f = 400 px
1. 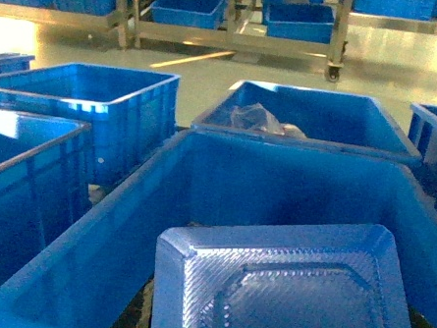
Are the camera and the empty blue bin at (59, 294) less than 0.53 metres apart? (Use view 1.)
yes

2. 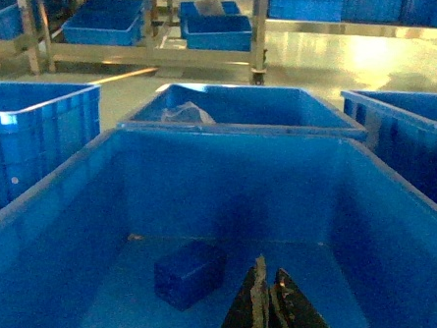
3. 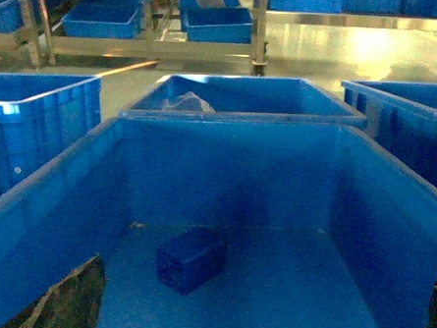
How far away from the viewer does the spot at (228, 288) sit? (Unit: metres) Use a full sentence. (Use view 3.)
Looking through the camera, the spot at (228, 288) is about 0.444 metres away.

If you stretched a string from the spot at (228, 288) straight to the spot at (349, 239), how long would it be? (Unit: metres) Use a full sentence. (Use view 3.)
The Euclidean distance from the spot at (228, 288) to the spot at (349, 239) measures 0.160 metres.

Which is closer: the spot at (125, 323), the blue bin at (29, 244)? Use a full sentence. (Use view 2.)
From the camera's viewpoint, the closer of the spot at (125, 323) and the blue bin at (29, 244) is the blue bin at (29, 244).

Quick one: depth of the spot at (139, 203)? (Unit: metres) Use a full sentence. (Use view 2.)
From the lens, the spot at (139, 203) is about 0.554 metres away.

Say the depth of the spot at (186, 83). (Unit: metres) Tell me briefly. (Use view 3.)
The scene depth at the spot at (186, 83) is 0.999 metres.

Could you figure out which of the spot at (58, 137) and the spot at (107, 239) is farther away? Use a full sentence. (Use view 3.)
Out of the spot at (58, 137) and the spot at (107, 239), the one further from the camera is the spot at (58, 137).

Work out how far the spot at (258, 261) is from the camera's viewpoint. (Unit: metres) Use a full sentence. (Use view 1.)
From where the picture was taken, the spot at (258, 261) is about 0.065 metres away.

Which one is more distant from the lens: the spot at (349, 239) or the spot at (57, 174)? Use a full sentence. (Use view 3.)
From the camera's viewpoint, the farther of the spot at (349, 239) and the spot at (57, 174) is the spot at (349, 239).

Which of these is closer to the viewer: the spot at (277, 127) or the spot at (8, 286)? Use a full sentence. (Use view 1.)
Comparing how far the spot at (277, 127) and the spot at (8, 286) are from the camera, the nearer is the spot at (8, 286).

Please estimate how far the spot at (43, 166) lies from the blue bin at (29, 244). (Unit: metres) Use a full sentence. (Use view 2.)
The segment joining the spot at (43, 166) and the blue bin at (29, 244) has a length of 0.442 metres.

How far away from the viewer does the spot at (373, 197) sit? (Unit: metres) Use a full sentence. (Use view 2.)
The camera sees the spot at (373, 197) at a depth of 0.404 metres.

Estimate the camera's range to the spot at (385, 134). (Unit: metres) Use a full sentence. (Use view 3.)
Relative to the camera, the spot at (385, 134) sits at a depth of 0.745 metres.

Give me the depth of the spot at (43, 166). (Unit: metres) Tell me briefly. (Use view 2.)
The depth of the spot at (43, 166) is 0.693 metres.

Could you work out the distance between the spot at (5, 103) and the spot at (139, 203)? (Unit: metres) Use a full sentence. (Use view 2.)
The actual distance between the spot at (5, 103) and the spot at (139, 203) is close to 0.652 metres.

